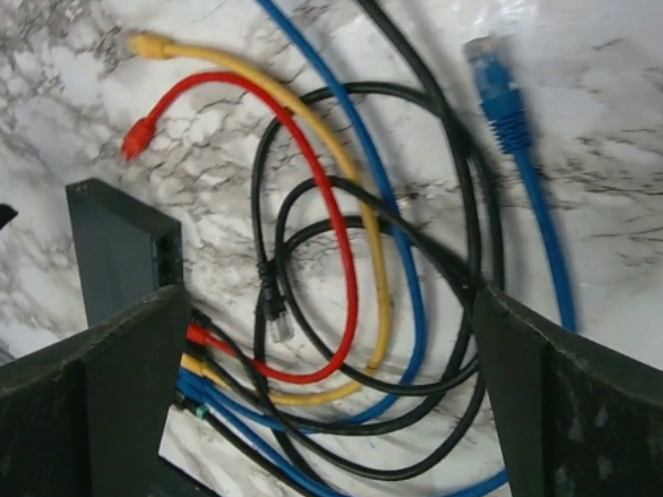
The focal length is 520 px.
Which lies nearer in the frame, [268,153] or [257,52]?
[257,52]

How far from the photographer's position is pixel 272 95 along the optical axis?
0.250 metres

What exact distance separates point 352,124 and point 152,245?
0.575 ft

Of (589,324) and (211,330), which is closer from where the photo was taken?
(589,324)

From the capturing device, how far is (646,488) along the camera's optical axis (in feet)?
0.202

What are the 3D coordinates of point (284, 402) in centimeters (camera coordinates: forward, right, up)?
(34.2, -3.1, -10.0)

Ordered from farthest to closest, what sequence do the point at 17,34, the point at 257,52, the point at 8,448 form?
the point at 17,34 → the point at 257,52 → the point at 8,448

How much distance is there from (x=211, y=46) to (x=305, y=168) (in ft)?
0.276

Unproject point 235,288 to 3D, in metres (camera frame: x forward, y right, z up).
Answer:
(0.340, -0.062, -0.025)

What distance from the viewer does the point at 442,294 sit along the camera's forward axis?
242mm

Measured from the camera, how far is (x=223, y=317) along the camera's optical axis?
1.185 feet

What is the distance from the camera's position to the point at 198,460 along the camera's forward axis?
1.540 feet

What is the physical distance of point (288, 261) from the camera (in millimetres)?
300

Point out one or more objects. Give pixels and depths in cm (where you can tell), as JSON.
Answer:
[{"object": "red plug", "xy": [202, 335], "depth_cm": 36.1}, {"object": "switch", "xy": [123, 247], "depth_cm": 35.8}, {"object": "cables", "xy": [360, 240]}]

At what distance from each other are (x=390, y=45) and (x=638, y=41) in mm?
93

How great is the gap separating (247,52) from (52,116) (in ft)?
0.746

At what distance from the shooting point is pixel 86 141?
15.23 inches

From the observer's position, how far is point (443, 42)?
19.8 centimetres
